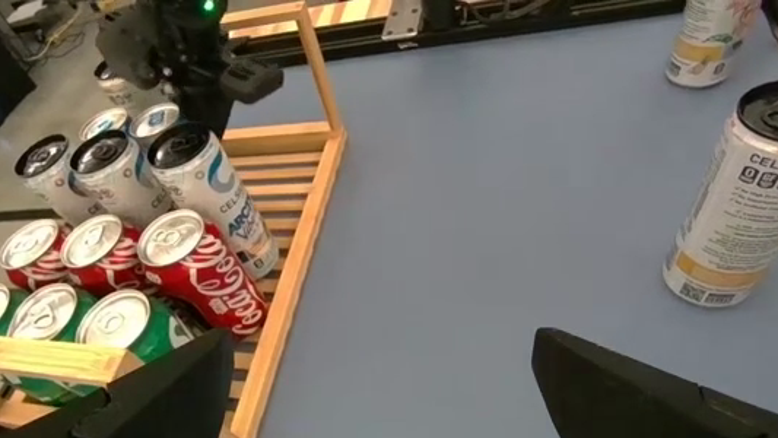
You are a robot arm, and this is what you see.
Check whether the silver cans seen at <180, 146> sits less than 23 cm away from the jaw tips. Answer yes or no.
No
